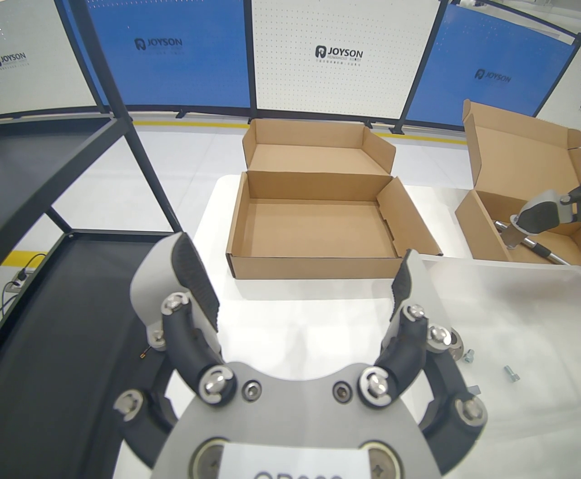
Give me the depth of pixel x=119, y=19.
Pixel x=119, y=19 lies at roughly 1.33 meters from the camera.
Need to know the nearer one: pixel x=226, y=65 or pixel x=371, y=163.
Checking pixel x=226, y=65 against pixel x=371, y=163, the one with less depth is pixel x=371, y=163.
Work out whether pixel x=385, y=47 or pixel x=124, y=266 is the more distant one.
Comparing how far pixel x=385, y=47 and pixel x=124, y=266 are from the camera, the farther is pixel x=385, y=47.
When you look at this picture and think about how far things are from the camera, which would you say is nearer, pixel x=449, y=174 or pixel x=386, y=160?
Comparing pixel x=449, y=174 and pixel x=386, y=160, the smaller distance from the camera belongs to pixel x=386, y=160.
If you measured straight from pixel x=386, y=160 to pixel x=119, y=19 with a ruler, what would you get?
The actual distance between pixel x=386, y=160 and pixel x=119, y=19 is close to 2.13 meters.
